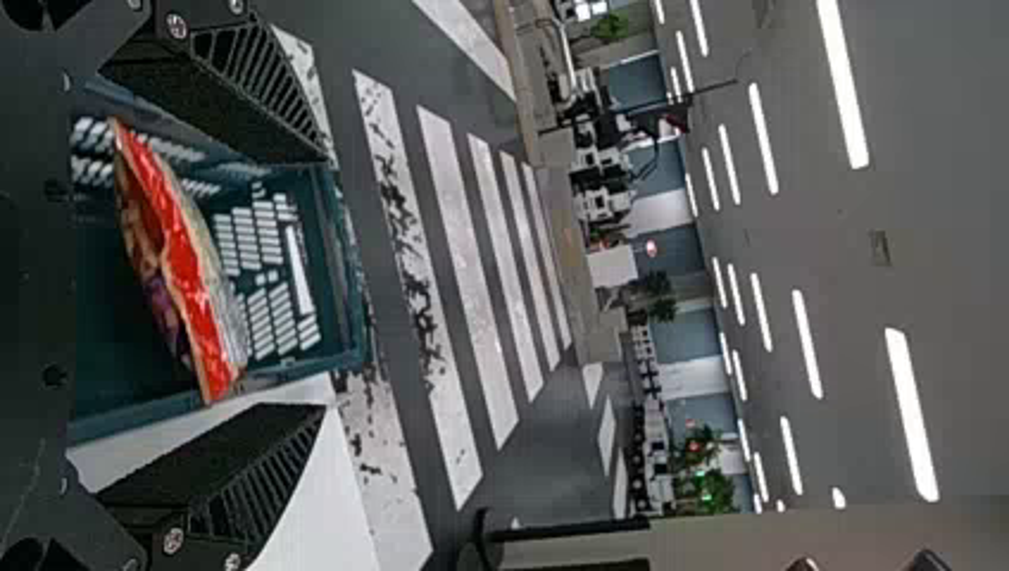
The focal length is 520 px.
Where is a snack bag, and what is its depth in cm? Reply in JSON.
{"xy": [165, 234], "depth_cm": 31.0}
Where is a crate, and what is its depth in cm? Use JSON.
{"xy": [303, 224], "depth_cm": 49.5}
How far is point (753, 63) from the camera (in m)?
5.596
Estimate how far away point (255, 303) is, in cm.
51.0
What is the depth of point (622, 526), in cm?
264.7
